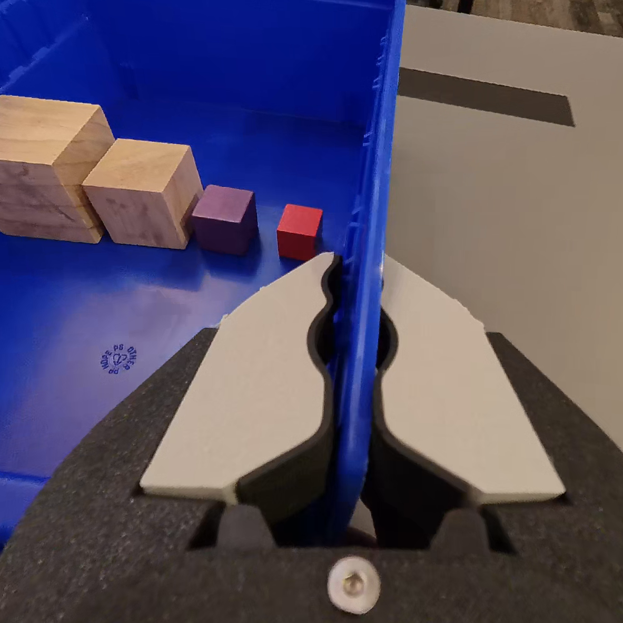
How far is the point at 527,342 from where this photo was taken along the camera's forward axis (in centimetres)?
20.3

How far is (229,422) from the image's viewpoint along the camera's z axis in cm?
7.5

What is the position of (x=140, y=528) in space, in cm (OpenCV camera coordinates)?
(-2.3, 2.9, 6.2)

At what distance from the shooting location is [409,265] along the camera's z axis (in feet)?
0.761

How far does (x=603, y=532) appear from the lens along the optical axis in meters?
0.056

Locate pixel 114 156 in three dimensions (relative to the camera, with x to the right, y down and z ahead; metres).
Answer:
(-0.095, -0.077, 0.215)

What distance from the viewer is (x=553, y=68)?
0.362 meters

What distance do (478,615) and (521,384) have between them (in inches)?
1.69

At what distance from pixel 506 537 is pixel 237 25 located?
307 millimetres

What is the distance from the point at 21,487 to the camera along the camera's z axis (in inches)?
4.47

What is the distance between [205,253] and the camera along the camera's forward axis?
0.233 meters

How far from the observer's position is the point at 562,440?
0.068 m

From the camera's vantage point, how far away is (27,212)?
0.725 ft

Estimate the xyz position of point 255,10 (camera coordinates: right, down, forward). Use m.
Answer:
(-0.033, -0.186, 0.258)
